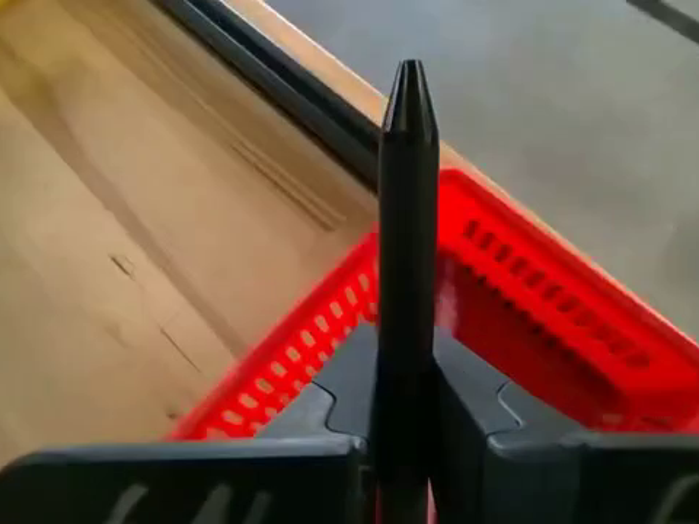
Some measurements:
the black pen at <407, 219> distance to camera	0.071 m
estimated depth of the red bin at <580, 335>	0.171 m
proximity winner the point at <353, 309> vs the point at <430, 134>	the point at <430, 134>
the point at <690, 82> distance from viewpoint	0.867 m
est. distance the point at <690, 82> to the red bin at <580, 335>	0.962 m
